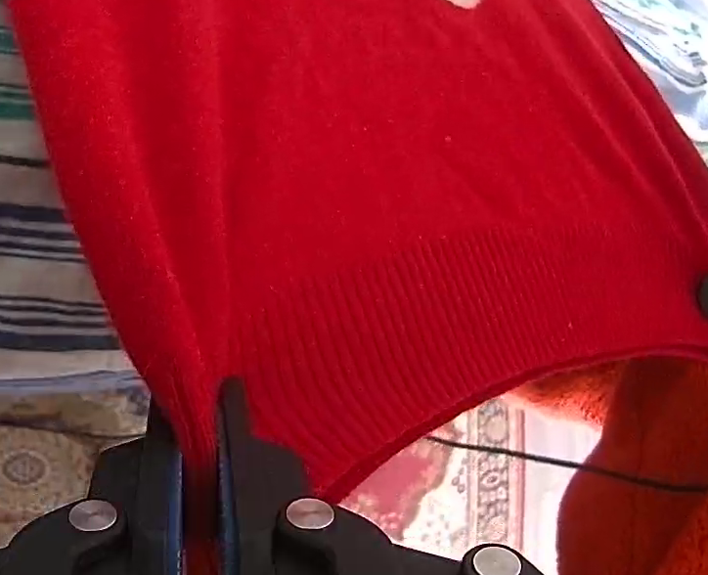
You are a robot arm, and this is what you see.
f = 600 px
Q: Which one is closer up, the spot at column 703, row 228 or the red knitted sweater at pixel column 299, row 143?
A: the red knitted sweater at pixel column 299, row 143
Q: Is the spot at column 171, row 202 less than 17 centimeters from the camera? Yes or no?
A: yes
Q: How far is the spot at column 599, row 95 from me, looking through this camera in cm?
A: 26.3 centimeters
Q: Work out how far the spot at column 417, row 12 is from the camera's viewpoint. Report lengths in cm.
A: 21.8 centimeters
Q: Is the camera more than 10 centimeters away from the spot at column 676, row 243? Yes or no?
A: yes
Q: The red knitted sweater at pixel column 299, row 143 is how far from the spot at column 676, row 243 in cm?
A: 19.4 centimeters
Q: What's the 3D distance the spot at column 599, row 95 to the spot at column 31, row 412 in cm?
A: 56.6 centimeters
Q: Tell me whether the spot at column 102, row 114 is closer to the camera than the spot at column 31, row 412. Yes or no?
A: yes
